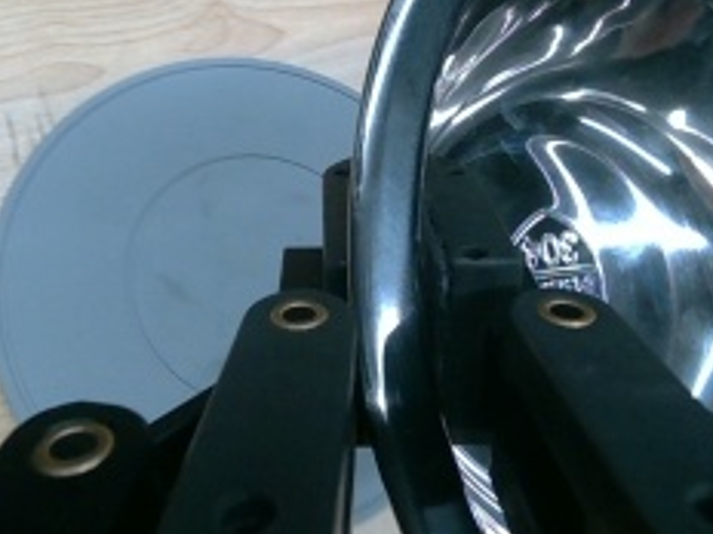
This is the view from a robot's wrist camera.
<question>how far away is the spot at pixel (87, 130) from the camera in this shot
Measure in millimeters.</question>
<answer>210 mm</answer>
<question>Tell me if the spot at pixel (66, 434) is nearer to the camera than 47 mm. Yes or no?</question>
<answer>no</answer>
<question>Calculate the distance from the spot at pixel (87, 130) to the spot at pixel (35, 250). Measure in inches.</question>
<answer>1.7 in</answer>
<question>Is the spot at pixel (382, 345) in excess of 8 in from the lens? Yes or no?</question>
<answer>no</answer>
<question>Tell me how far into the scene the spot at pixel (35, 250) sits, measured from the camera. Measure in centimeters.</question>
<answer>19.6 cm</answer>
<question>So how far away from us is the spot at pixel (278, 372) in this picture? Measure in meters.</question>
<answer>0.070 m</answer>
